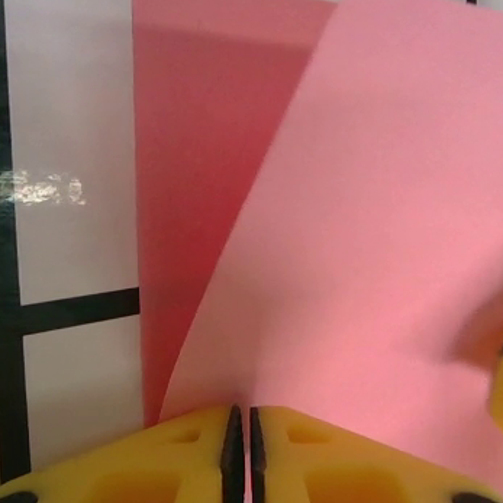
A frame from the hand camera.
- Describe the move, relative to the hand, that would put the fingertips at the pink paper at (390, 232). Reply in plain English.
- Looks like 0.028 metres to the right, 0.022 metres up and 0.028 metres forward.
